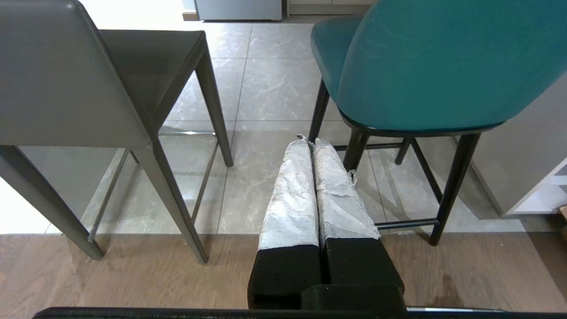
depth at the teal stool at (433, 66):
15.9 inches.
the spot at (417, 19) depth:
13.9 inches.
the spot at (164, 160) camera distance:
23.0 inches.
